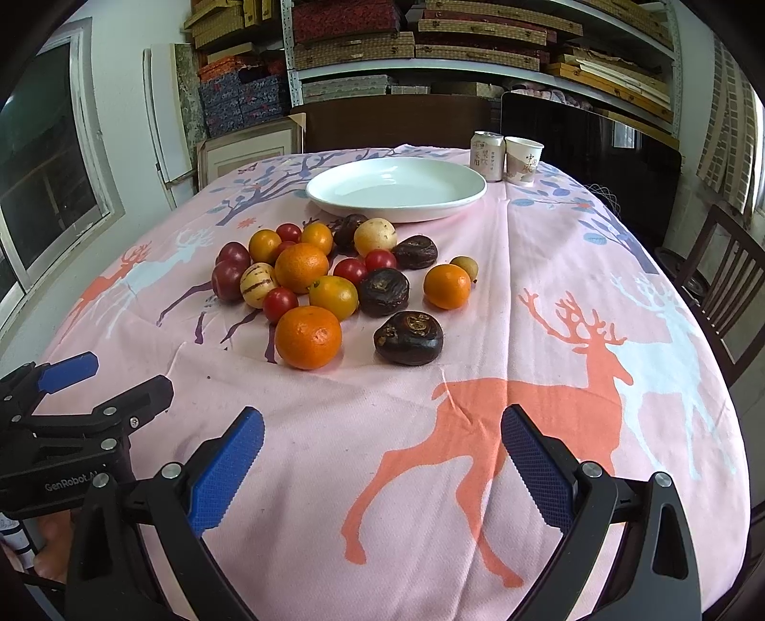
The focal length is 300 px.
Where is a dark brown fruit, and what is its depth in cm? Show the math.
Pixel: (383, 292)
Edge pixels: (358, 295), (408, 289)
Size in pixels = √((408 - 358)² + (295 - 289)²) = 50 px
True size ≈ 3.9 cm
Depth = focal length × true size / size in pixels = 300 × 3.9 / 50 = 23.4 cm
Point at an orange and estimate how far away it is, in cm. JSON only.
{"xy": [309, 335], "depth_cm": 17.8}
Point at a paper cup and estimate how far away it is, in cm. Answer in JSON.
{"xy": [524, 154], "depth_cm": 39.9}
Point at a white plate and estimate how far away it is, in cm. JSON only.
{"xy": [391, 188], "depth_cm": 42.6}
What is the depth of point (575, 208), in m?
0.359
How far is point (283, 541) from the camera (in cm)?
11.4
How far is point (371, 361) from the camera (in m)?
0.199
